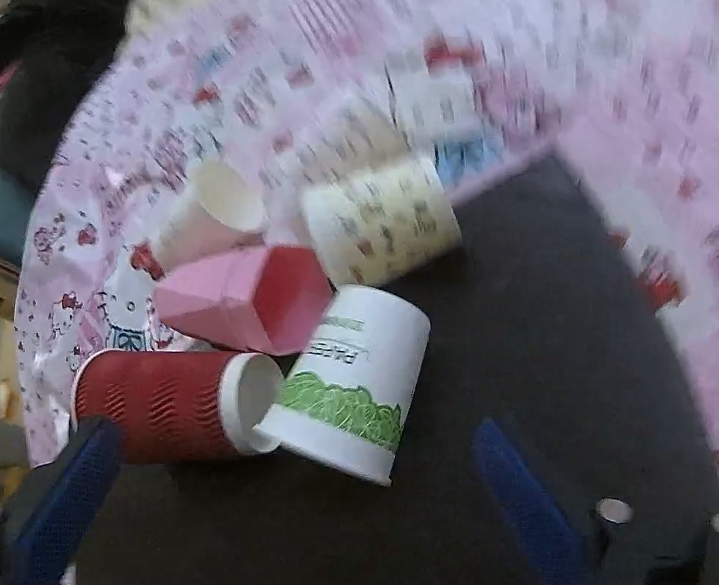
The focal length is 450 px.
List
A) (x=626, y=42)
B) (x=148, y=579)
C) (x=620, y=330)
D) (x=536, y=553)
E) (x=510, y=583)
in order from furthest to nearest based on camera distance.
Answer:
(x=148, y=579) > (x=626, y=42) > (x=620, y=330) > (x=510, y=583) > (x=536, y=553)

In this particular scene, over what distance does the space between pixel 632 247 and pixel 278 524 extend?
250mm

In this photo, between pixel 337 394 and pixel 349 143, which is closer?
pixel 337 394

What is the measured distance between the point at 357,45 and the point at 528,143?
198mm

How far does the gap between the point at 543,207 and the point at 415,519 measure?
18.0cm

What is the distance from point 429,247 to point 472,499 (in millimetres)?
127

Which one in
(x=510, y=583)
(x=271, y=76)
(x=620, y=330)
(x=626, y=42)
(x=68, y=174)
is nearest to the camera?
(x=510, y=583)

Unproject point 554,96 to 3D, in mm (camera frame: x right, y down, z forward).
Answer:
(126, -121, 247)

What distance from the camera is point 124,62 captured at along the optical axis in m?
0.60

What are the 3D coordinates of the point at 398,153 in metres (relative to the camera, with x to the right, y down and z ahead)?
(0.025, -0.085, 0.269)

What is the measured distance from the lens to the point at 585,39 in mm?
240

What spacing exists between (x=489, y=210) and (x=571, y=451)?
140 millimetres

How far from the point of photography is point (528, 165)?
0.823 feet

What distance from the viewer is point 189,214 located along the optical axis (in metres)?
0.31

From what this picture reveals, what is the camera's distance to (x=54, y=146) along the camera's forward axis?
0.61 meters

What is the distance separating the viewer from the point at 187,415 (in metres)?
0.23

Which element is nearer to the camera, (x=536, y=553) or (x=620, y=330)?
(x=536, y=553)

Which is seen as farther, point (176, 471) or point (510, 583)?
point (176, 471)

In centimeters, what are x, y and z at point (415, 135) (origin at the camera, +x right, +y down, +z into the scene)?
(4.1, -10.9, 30.4)

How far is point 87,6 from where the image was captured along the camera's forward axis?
790 mm

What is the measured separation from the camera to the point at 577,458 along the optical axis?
183mm

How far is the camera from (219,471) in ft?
0.91

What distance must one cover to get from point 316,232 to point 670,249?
0.597 feet
